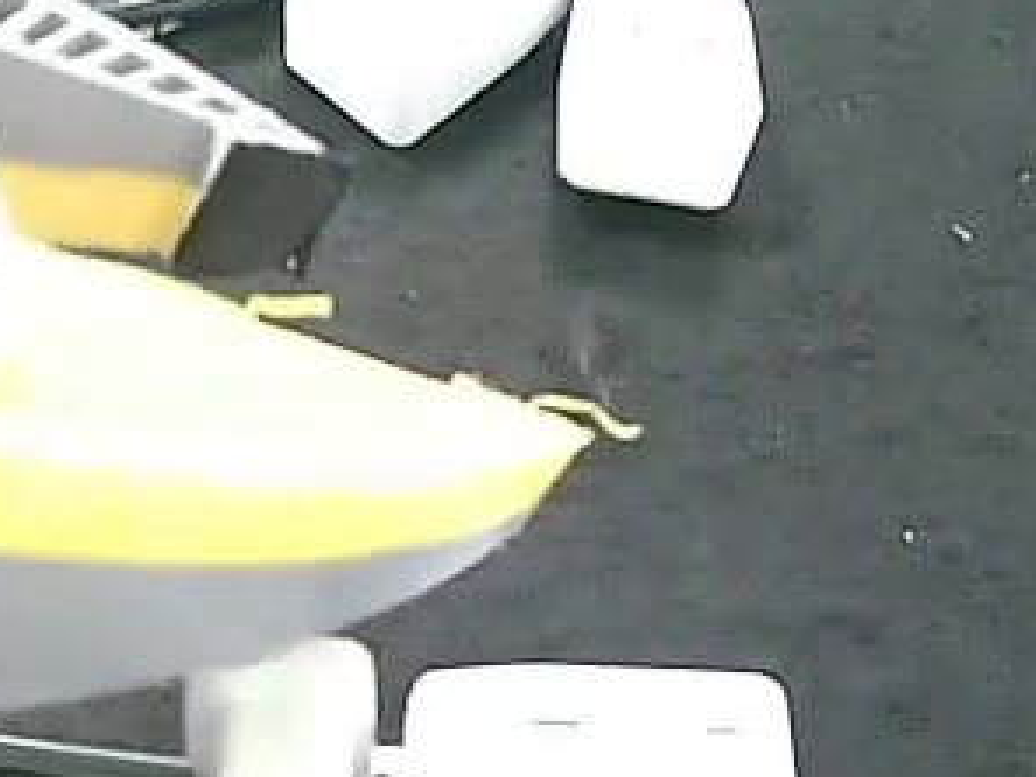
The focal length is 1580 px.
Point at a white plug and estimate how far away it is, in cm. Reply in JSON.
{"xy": [663, 103], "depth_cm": 25.3}
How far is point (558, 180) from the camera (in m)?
0.277
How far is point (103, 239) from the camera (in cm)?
14.5
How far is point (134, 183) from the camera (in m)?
0.142
